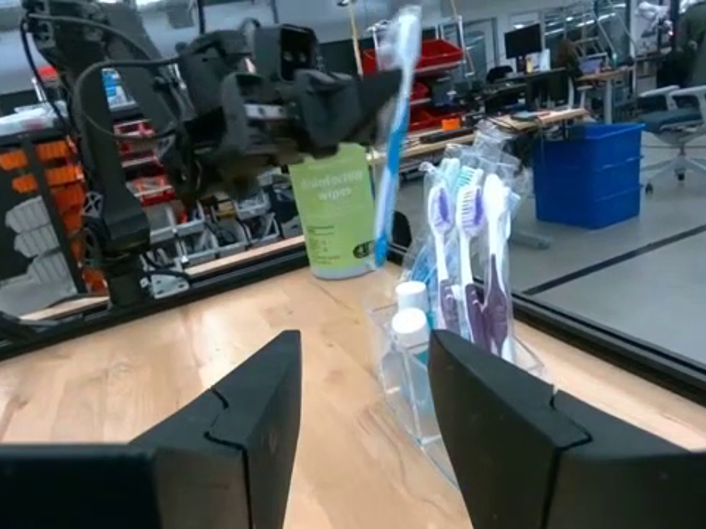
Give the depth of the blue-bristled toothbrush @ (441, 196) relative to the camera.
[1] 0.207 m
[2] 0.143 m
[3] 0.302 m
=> 3
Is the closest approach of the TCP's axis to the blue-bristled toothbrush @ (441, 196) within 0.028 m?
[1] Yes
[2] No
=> 2
